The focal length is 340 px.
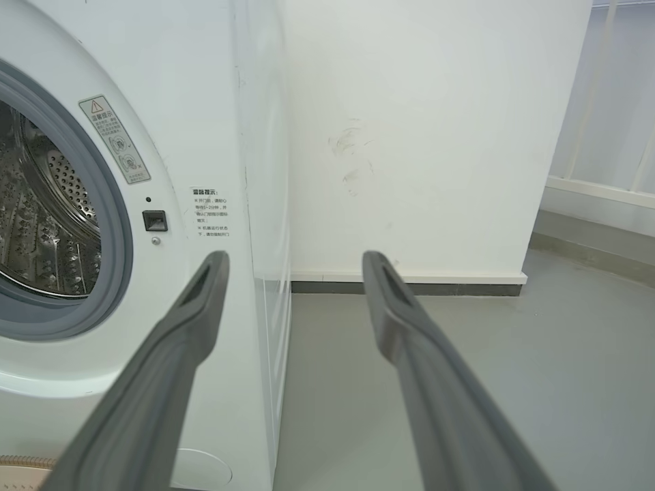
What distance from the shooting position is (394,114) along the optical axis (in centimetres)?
86.0

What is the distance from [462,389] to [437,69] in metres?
0.899

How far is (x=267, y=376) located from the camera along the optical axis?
0.449 meters

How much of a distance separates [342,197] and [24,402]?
79.3cm

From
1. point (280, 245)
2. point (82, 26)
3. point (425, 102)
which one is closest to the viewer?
point (82, 26)

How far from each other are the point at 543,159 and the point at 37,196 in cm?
122.0

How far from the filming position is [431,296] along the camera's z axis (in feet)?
3.504

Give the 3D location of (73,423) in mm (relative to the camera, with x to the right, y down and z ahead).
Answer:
(-362, 257, 436)

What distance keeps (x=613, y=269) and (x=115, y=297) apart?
1.479 meters

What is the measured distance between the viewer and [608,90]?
122.6 centimetres

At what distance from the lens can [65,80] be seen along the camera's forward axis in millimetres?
265

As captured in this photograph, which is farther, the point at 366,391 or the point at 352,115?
the point at 352,115

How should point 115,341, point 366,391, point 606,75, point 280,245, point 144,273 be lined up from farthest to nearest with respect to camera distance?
point 606,75, point 366,391, point 280,245, point 115,341, point 144,273

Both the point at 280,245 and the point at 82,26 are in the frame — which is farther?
the point at 280,245

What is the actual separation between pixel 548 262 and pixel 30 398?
1480 mm

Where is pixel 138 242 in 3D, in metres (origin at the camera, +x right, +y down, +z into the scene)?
(-0.200, -0.003, 0.337)

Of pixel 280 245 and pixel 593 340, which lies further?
pixel 593 340

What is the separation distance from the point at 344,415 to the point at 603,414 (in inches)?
20.41

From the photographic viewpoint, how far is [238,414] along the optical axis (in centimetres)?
42.9

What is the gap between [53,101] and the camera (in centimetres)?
27.4

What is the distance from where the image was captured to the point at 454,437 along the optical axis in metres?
0.066

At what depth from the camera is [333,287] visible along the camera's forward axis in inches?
42.46

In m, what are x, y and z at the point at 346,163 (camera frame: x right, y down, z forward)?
(0.050, -0.222, 0.912)
